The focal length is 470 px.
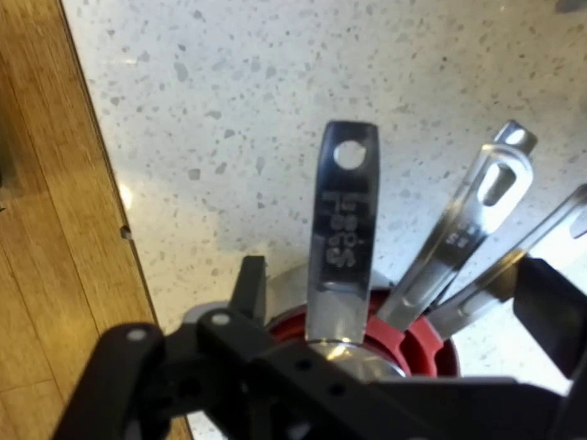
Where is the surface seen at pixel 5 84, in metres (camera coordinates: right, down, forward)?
(-0.622, -0.294, 1.022)

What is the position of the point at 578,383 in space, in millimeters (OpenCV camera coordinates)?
(52, 30, 85)

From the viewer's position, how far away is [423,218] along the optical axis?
0.199m

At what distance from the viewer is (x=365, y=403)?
0.079 meters

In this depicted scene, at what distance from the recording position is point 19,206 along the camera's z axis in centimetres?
109.4

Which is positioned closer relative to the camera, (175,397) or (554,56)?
(175,397)

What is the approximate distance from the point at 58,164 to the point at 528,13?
1.099 m

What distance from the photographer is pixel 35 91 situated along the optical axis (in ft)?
3.392

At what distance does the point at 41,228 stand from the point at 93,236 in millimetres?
117

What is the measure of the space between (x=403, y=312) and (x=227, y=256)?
0.075m

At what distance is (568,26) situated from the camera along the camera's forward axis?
184mm

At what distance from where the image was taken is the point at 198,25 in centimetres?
16.9

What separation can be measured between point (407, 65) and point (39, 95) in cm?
106.8

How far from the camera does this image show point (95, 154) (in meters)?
1.085

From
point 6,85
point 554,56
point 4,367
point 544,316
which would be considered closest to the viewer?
point 544,316

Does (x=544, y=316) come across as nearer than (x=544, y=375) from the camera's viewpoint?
Yes

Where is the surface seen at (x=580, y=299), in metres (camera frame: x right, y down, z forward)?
(0.078, 0.022, 0.125)

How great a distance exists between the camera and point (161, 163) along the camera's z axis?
0.590ft

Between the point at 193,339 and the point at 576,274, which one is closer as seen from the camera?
the point at 193,339

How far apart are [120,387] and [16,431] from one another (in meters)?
1.446

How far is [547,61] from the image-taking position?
7.36 inches

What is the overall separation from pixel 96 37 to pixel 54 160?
1031 millimetres

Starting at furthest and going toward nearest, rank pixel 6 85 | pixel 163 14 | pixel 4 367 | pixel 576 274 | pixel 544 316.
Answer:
pixel 4 367
pixel 6 85
pixel 576 274
pixel 163 14
pixel 544 316
